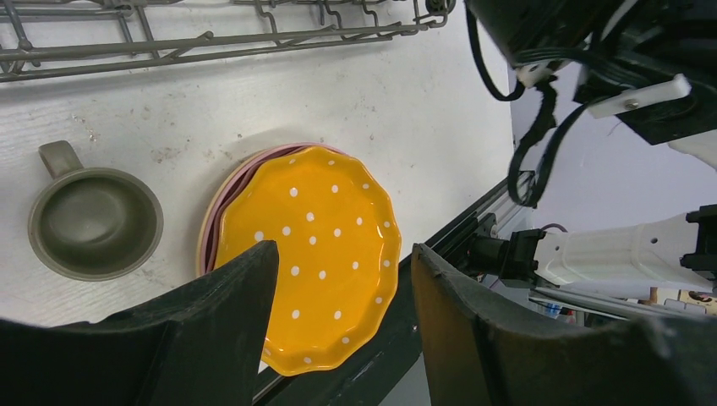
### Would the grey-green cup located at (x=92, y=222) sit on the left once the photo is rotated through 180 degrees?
no

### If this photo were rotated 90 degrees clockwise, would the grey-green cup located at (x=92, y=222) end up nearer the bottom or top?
top

